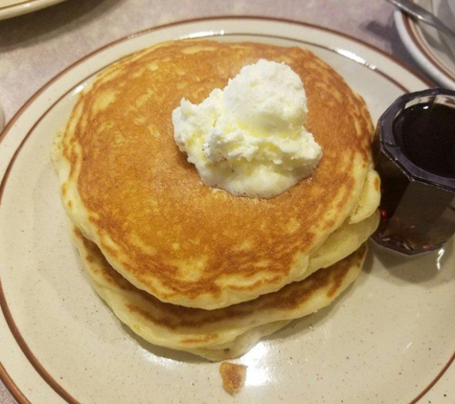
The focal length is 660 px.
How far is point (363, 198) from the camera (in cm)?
30.1
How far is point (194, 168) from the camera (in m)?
0.303
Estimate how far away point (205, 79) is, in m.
0.330
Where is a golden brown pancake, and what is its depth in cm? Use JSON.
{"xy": [173, 195], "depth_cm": 29.5}
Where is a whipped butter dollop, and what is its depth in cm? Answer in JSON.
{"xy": [249, 132], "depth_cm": 28.6}
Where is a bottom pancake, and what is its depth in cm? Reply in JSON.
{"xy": [218, 322], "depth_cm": 29.6}
